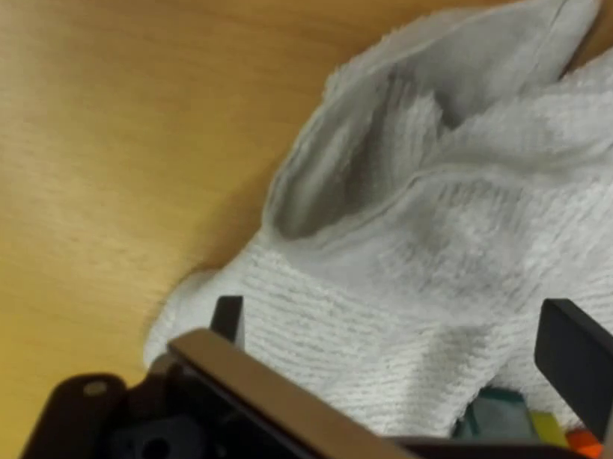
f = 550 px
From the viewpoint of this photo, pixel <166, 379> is 10.9 cm away.
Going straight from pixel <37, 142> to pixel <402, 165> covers 16.2 cm.
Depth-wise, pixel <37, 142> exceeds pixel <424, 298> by 3.9 cm.
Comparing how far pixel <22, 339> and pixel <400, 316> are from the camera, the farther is pixel <22, 339>.
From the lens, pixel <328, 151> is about 20.8 cm away.
